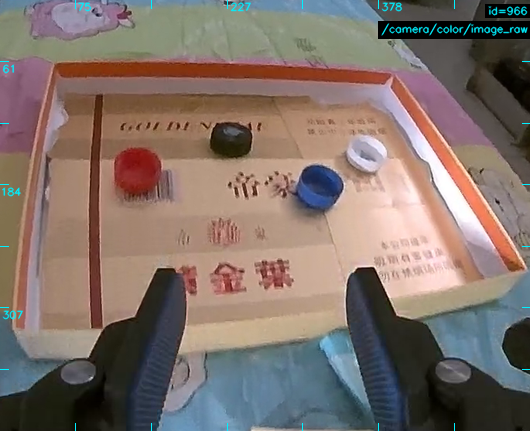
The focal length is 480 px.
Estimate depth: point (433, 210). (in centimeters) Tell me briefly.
Maybe 34.2cm.
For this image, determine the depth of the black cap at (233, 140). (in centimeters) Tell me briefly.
32.7cm.
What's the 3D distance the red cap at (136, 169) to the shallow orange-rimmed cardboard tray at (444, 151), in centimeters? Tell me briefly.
Around 23.2cm, point to point.
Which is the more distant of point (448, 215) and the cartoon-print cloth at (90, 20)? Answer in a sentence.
My answer is the cartoon-print cloth at (90, 20).
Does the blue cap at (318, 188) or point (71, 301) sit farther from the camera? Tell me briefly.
Probably the blue cap at (318, 188).
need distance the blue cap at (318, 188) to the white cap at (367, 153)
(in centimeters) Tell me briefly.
Estimated: 6.5cm.
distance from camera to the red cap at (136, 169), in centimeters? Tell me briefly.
29.1cm.
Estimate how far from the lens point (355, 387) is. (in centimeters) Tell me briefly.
23.2cm or so.
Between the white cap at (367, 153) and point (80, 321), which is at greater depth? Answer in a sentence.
The white cap at (367, 153), it's more distant.
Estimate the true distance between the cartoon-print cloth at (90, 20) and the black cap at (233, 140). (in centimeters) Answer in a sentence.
It comes to 25.2cm.
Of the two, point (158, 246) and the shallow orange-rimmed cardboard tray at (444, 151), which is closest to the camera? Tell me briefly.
Going with point (158, 246).
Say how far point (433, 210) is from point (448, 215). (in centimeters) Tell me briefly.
Straight line: 1.4cm.
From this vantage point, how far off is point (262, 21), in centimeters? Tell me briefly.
50.9cm, roughly.
